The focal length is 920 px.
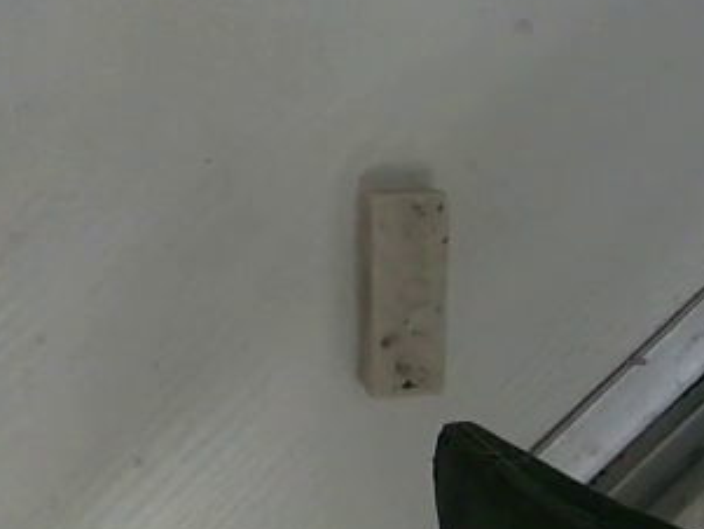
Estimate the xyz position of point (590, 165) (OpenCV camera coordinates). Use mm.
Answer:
(63, -26, 263)

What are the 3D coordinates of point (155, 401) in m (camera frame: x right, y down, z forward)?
(-0.052, 0.036, 0.235)

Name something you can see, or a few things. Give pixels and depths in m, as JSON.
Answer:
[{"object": "beige eraser", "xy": [405, 291], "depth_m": 0.242}]

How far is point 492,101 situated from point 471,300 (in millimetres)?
53

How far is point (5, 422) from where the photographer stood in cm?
22.3

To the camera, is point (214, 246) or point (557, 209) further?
point (557, 209)

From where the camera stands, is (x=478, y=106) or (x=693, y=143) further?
(x=693, y=143)

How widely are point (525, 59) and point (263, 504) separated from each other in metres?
0.14

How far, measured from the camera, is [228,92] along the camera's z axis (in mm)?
229

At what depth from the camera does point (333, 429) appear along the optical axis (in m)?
0.25

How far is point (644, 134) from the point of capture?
267 mm

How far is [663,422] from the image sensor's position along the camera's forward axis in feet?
0.94

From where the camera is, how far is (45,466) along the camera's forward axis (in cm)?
22.8

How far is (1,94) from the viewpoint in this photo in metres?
0.21

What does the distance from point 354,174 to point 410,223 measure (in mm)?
20

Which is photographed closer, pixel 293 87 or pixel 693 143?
pixel 293 87

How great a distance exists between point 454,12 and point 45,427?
5.88 inches

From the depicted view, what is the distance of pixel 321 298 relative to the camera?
0.24 meters
